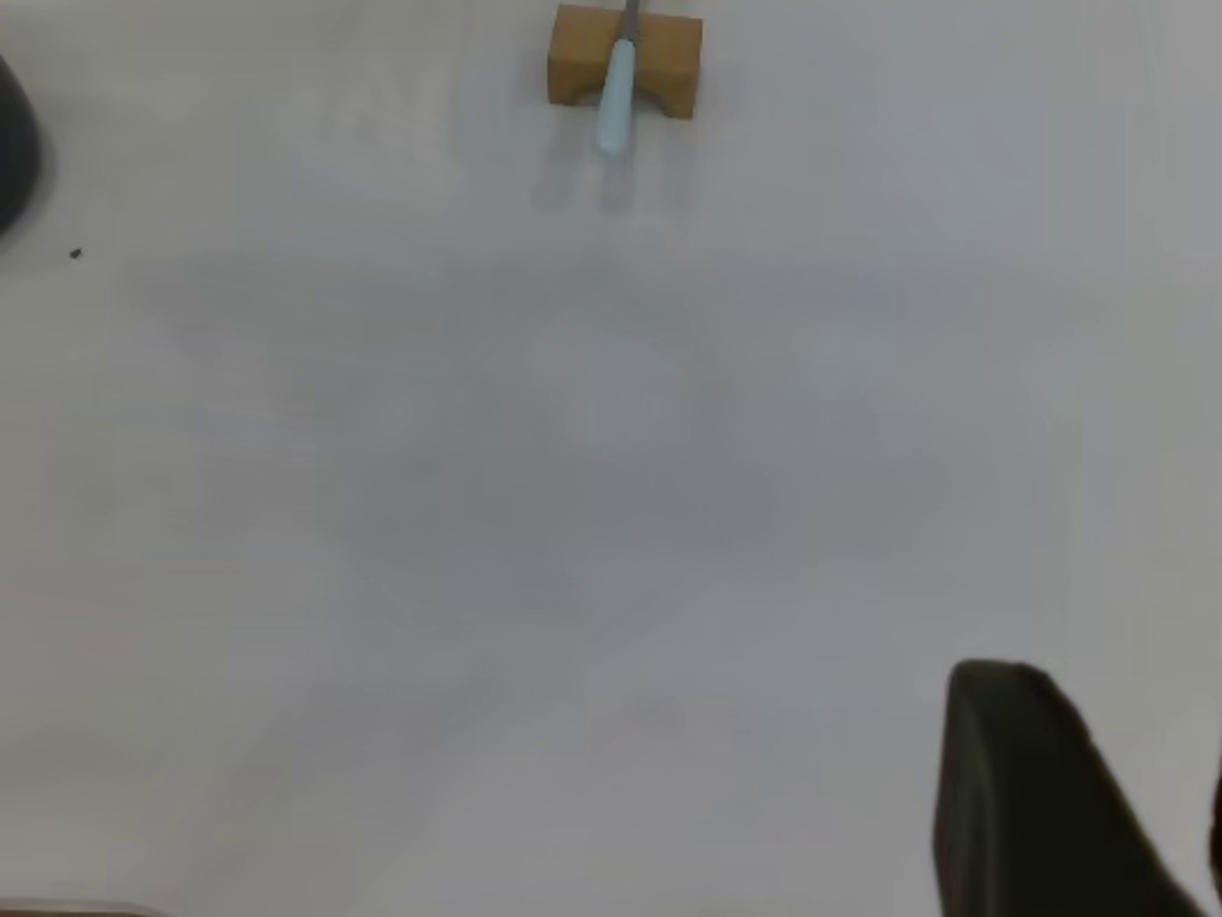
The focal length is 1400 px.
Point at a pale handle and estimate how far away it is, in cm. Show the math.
Pixel: (615, 109)
Opposite edges: (610, 158), (622, 41)
Span in pixels = sqrt((622 - 610)**2 + (158 - 41)**2) = 118 px
Actual span ~ 5.0 cm
Distance = focal length * actual span / span in pixels = 1400 * 5.0 / 118 = 59.3 cm
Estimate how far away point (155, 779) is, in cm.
45.6
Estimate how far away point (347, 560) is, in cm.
49.2
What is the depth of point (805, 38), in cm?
61.0
